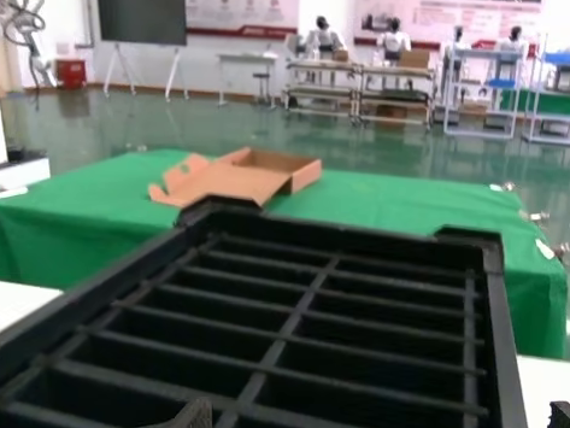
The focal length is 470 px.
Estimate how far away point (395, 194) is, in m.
1.297
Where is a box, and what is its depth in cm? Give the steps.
Location: (253, 175)
Endpoints: (162, 179), (319, 174)
Size in the image = √((319 - 162)² + (179 - 174)²) = 157 px
True size ≈ 41.5 cm
Distance = focal length × true size / size in the image = 470 × 41.5 / 157 = 124.2 cm
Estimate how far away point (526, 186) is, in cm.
366.8
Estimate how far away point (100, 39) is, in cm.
646.1
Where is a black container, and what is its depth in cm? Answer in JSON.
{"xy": [350, 351], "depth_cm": 33.9}
